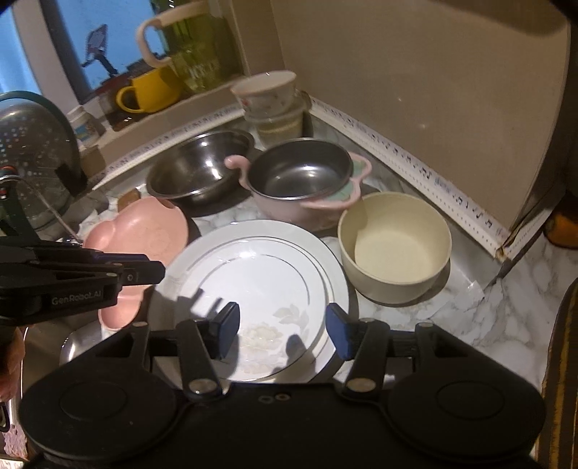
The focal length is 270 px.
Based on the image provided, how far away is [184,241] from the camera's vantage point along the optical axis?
1.063 ft

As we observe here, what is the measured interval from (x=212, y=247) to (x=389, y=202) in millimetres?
208

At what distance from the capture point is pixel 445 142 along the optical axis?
0.734 ft

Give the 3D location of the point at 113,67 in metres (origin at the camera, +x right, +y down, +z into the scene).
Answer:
(-0.336, -0.354, 0.367)

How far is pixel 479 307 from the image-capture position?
225mm

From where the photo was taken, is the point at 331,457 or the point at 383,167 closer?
the point at 331,457

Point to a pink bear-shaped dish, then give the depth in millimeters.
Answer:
(145, 227), 398 millimeters

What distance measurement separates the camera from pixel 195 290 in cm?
29.2

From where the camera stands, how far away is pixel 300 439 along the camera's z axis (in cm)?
4.1

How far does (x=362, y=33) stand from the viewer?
233 mm

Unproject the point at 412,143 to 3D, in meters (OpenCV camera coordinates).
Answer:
(0.151, -0.119, 0.274)

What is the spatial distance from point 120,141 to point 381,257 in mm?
497

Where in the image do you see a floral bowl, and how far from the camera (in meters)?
[267, 94], 0.373 meters

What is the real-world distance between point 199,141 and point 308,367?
42.3 centimetres

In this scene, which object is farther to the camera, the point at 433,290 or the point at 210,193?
the point at 210,193

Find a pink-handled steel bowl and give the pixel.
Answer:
[300, 180]

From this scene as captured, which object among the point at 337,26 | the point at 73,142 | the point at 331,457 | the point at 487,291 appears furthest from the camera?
the point at 73,142

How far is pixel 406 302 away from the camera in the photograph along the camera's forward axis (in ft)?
0.823

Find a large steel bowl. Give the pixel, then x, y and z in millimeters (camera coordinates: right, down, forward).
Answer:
(199, 170), at (-154, -138, 465)

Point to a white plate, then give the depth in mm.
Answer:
(260,274), 288 mm

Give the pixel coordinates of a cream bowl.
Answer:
(394, 245)

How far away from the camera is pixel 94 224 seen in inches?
18.05

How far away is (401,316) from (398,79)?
25.3 centimetres
